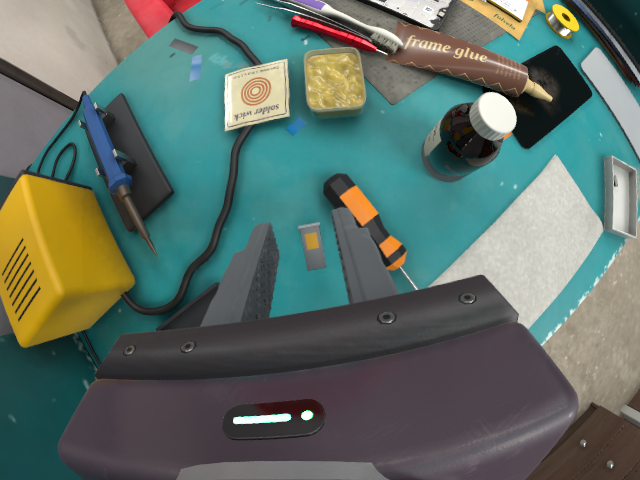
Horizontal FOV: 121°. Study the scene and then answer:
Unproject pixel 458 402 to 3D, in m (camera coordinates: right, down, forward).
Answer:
(0.023, 0.027, 0.042)

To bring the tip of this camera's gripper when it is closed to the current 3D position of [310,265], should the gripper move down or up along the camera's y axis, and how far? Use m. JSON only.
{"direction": "down", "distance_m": 0.024}

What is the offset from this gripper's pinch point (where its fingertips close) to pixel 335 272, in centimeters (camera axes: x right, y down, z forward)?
(2.1, 2.9, 4.6)

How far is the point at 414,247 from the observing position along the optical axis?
0.751ft

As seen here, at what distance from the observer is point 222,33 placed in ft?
0.777

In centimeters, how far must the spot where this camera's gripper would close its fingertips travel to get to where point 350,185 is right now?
5.4

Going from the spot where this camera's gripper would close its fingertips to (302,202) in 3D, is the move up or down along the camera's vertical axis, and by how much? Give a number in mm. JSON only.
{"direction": "up", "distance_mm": 25}

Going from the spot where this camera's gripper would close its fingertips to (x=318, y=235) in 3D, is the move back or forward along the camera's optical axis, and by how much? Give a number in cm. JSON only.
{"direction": "forward", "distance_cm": 4.7}

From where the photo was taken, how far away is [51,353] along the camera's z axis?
0.195 m

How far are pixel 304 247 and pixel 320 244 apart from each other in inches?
0.49

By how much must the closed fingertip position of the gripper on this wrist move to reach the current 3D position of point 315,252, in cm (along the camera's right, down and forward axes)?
(0.6, 1.4, 4.7)

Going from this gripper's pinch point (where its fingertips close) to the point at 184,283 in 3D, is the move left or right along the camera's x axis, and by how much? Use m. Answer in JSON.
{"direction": "left", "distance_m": 0.102}

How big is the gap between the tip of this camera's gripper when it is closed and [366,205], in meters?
0.054

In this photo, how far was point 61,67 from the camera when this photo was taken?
1.731 ft

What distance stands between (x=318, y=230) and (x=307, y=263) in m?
0.027

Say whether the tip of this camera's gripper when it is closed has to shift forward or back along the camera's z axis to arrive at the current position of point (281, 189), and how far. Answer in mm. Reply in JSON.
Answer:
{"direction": "forward", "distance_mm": 50}

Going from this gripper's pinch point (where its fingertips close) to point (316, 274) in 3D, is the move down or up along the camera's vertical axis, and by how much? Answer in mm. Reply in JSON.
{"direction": "down", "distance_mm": 31}

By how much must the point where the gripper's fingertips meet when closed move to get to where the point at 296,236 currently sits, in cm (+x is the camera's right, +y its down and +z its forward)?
(-0.9, 0.1, 4.9)

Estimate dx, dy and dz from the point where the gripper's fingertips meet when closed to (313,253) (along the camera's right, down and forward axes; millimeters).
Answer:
(4, 14, 47)

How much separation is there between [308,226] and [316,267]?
3.2 centimetres
